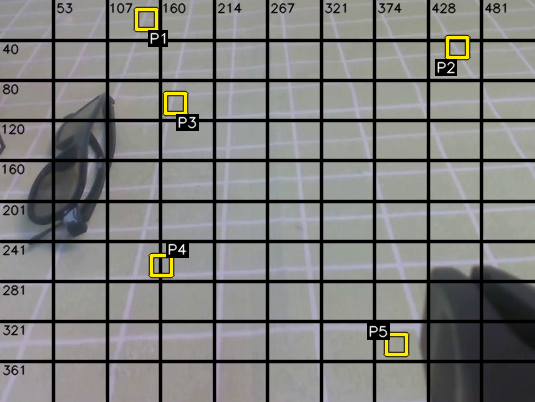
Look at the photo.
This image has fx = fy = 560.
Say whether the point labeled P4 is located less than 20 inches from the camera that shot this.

yep

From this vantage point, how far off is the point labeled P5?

10.4 inches

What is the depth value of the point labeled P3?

17.4 inches

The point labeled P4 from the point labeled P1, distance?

13.8 inches

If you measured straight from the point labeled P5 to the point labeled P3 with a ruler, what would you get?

10.5 inches

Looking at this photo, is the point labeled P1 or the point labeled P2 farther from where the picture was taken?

the point labeled P1

